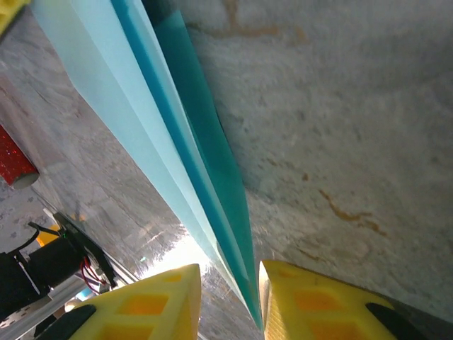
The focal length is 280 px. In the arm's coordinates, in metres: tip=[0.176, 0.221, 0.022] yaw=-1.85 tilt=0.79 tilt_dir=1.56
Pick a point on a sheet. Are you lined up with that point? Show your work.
Sheet: pixel (177, 142)
Spot straight below the gripper: (230, 275)
Gap right in the picture ≈ -0.024 m
Gap up in the picture ≈ 0.041 m
Picture right, in the arm's axes = (cos(yaw), sin(yaw)) = (cos(-1.85), sin(-1.85)) = (-0.276, -0.961)
Picture up, in the arm's axes = (-sin(yaw), cos(yaw)) = (0.961, -0.276)
Move = gap right × picture right + gap up × picture up = -0.024 × (-0.276, -0.961) + 0.041 × (0.961, -0.276) = (0.046, 0.012) m
Target = tip + move = (0.176, 0.221) + (0.046, 0.012) = (0.222, 0.233) m
Length of the move = √(0.046² + 0.012²) = 0.048 m
Lined up (within 0.02 m)? 0.048 ≥ 0.02, so no
